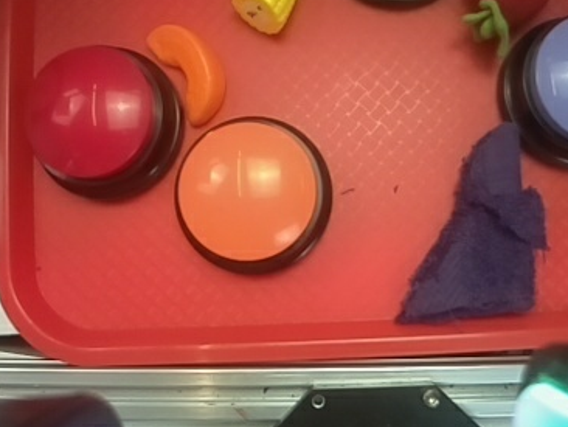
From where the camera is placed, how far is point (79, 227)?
0.981 ft

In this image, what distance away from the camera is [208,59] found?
0.294 m

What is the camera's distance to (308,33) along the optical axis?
0.994 ft

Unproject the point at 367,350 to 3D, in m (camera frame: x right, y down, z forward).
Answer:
(0.044, 0.074, 0.272)

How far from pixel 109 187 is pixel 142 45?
0.087 m

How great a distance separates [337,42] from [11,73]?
0.187 metres

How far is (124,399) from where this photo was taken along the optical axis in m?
0.284

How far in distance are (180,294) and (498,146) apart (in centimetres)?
19.4

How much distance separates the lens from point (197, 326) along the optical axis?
0.945 ft

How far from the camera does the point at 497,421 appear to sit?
266 millimetres

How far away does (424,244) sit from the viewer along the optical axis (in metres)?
0.284

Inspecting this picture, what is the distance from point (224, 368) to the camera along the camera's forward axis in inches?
11.11

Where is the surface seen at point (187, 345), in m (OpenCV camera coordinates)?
(-0.053, 0.072, 0.280)

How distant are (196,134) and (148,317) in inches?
4.22

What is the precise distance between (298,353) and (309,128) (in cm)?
12.7

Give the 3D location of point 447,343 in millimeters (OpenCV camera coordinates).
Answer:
(88, 70, 268)

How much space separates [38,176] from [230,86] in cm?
12.2

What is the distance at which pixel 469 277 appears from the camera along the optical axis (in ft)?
0.874
